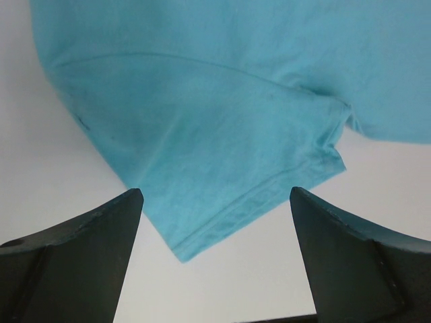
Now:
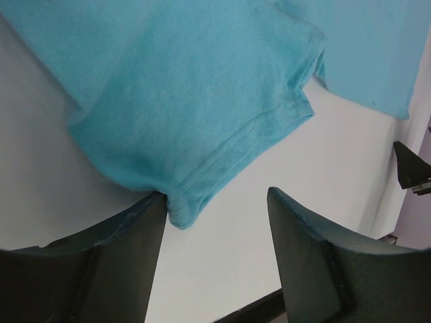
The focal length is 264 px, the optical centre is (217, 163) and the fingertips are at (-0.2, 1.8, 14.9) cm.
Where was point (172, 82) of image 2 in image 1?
[196, 158]
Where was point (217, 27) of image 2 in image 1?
[235, 114]
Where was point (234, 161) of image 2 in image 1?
[254, 208]
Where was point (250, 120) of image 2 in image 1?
[271, 176]
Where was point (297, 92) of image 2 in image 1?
[326, 150]
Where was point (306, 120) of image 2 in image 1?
[338, 173]
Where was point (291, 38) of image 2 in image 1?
[309, 111]
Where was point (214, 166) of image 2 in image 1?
[234, 211]
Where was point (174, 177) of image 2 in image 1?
[191, 224]
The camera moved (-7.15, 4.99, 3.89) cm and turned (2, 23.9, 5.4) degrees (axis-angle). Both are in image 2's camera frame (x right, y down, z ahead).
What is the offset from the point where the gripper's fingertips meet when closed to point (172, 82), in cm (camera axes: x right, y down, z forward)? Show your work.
In image 1: (196, 158)
Lens distortion: small
Without the rotation = (196, 158) rotated by (-2, -23.9, -5.4) degrees = (74, 175)
Disparity in x = 74 - 172 = -98 px
Pixels from centre = 74 - 217 = -143 px
Depth = (focal length × move right - pixels from centre × move ahead) / disparity = (264 × (-7.15) - (-143) × 3.89) / (-98) = (-1887.6 - (-556.27)) / (-98) = -1331.33 / (-98) = 13.6 cm
Right of the camera = (x - centre x) × depth / focal length = (172 - 217) × 13.6 / 264 = -2.3 cm
Down from the camera = (y - centre y) × depth / focal length = (82 - 163) × 13.6 / 264 = -4.2 cm
From the fingertips = (right, down, depth) - fingertips = (-2.3, -4.2, 13.6) - (-0.2, 1.8, 14.9) = (-2.1, -6.0, -1.3) cm
Is that point where the fingertips would close? no
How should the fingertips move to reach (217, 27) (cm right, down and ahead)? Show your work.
In image 1: (235, 114)
Lens distortion: small
Without the rotation = (235, 114) rotated by (-2, -23.9, -5.4) degrees = (117, 125)
Disparity in x = 117 - 217 = -100 px
Pixels from centre = 117 - 217 = -100 px
Depth = (focal length × move right - pixels from centre × move ahead) / disparity = (264 × (-7.15) - (-100) × 3.89) / (-100) = (-1887.6 - (-389)) / (-100) = -1498.6 / (-100) = 15.0 cm
Right of the camera = (x - centre x) × depth / focal length = (217 - 217) × 15.0 / 264 = 0.0 cm
Down from the camera = (y - centre y) × depth / focal length = (27 - 163) × 15.0 / 264 = -7.7 cm
From the fingertips = (right, down, depth) - fingertips = (0.0, -7.7, 15.0) - (-0.2, 1.8, 14.9) = (0.2, -9.5, 0.1) cm
Is that point where the fingertips would close? no
